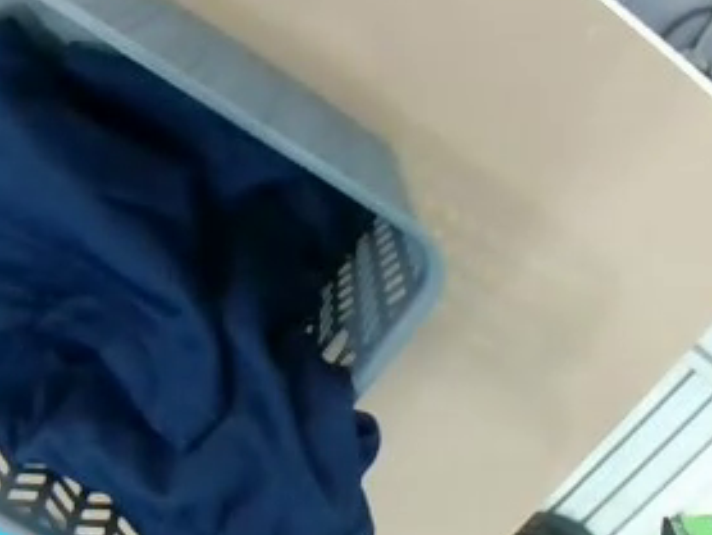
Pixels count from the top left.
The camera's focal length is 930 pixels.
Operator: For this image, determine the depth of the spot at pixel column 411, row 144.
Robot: I'd estimate 44.7 cm.
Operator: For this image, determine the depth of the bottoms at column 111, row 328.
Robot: I'd estimate 40.3 cm.
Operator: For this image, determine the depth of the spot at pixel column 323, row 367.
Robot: I'd estimate 35.8 cm.
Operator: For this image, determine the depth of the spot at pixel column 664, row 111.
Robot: I'd estimate 43.8 cm.
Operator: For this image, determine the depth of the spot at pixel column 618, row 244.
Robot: I'd estimate 46.6 cm.
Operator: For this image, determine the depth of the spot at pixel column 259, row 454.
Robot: I'd estimate 35.1 cm.
